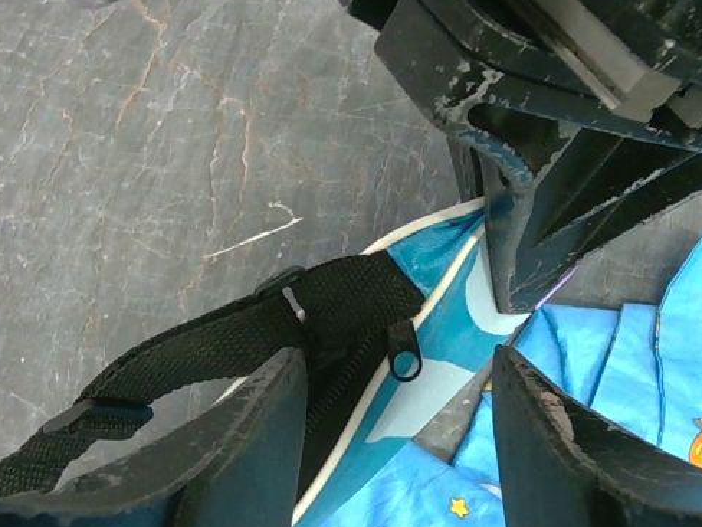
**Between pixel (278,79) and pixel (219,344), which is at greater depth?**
That's pixel (278,79).

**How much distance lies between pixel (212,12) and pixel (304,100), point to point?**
About 97 mm apart.

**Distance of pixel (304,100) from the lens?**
Its depth is about 429 mm.

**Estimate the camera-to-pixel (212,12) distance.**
It's about 454 mm away.

